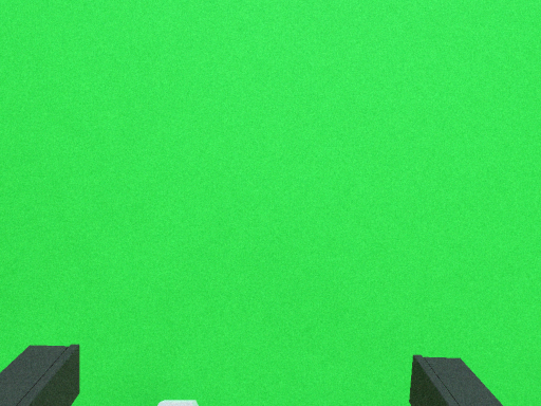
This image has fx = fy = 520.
<question>Compute the depth of the spot at pixel (324, 360) in camera coordinates.
[A] 0.160 metres [B] 0.035 metres [C] 0.017 metres [D] 0.075 metres</question>
<answer>A</answer>
<question>Estimate the distance between the camera and the spot at pixel (263, 326).
[A] 0.163 metres [B] 0.280 metres</question>
<answer>A</answer>
<question>please estimate depth for the spot at pixel (247, 380)
[A] 0.158 metres [B] 0.111 metres</question>
<answer>A</answer>
